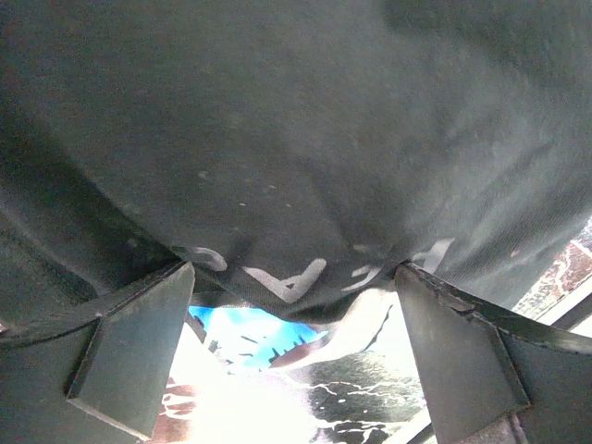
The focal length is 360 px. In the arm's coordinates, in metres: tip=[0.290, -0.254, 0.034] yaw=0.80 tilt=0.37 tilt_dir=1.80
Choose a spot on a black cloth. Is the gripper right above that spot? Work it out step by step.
Black cloth: pixel (334, 139)
Where the gripper would land: (292, 272)
Gap right in the image: about 0.014 m
Gap up in the image: about 0.055 m
Image right, in the arm's axes = (cos(yaw), sin(yaw)) = (cos(0.80), sin(0.80)) = (0.697, 0.717)
Image up, in the arm's axes = (-sin(yaw), cos(yaw)) = (-0.717, 0.697)
Move = gap right * image right + gap up * image up = 0.014 * (0.697, 0.717) + 0.055 * (-0.717, 0.697) = (-0.030, 0.048) m
Goal = tip + move = (0.290, -0.254) + (-0.030, 0.048) = (0.260, -0.206) m
Distance to move = sqrt((-0.030)^2 + 0.048^2) = 0.057 m
Lined up (within 0.02 m)? 0.057 >= 0.02, so no
